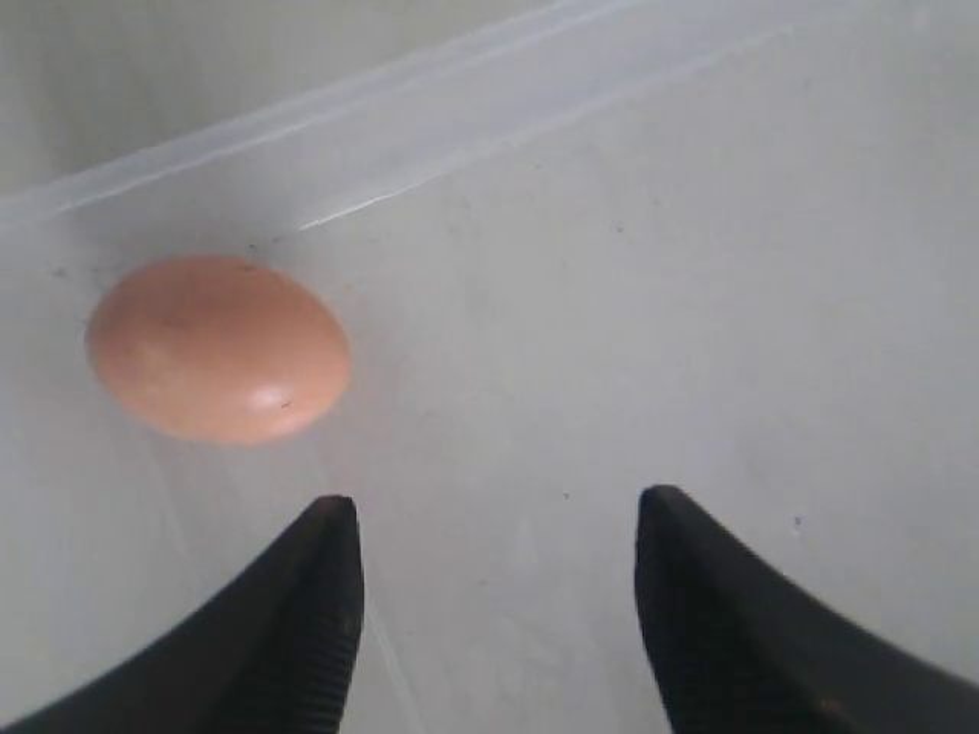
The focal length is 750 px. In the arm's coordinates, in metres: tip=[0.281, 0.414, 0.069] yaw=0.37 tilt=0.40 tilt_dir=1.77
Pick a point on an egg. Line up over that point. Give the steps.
Egg: pixel (219, 347)
Where the gripper would land: (461, 473)
Gap right in the picture ~ -0.055 m
Gap up in the picture ~ 0.032 m
Picture right, in the arm's axes = (cos(yaw), sin(yaw)) = (cos(0.37), sin(0.37)) = (0.932, 0.362)
Picture up, in the arm's axes = (-sin(yaw), cos(yaw)) = (-0.362, 0.932)
Move = gap right * picture right + gap up * picture up = -0.055 * (0.932, 0.362) + 0.032 * (-0.362, 0.932) = (-0.063, 0.010) m
Target = tip + move = (0.281, 0.414) + (-0.063, 0.010) = (0.218, 0.424) m
Distance to move = sqrt((-0.063)**2 + 0.010**2) = 0.064 m
Lined up before moving (within 0.02 m)? 0.064 >= 0.02, so no
